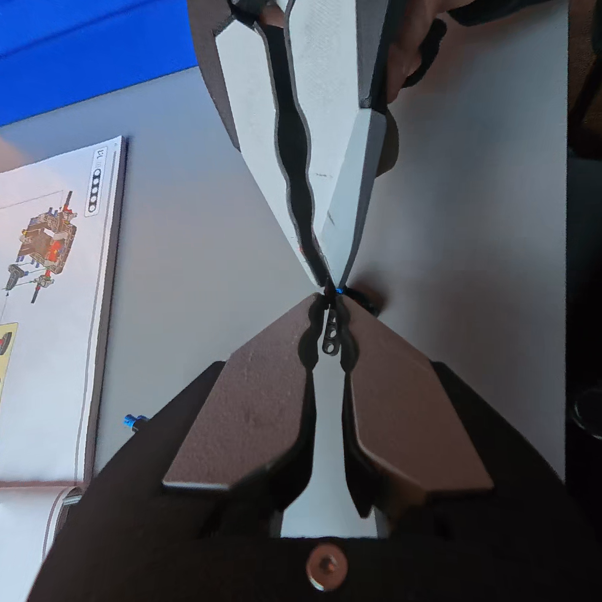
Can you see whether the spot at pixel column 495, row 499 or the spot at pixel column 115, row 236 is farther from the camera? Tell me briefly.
I'd go with the spot at pixel column 115, row 236.

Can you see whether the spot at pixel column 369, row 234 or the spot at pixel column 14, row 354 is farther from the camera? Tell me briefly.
I'd go with the spot at pixel column 14, row 354.

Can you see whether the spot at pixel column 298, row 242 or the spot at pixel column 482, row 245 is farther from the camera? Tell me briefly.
I'd go with the spot at pixel column 482, row 245.

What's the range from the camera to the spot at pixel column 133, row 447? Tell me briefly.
That's 7.3 cm.

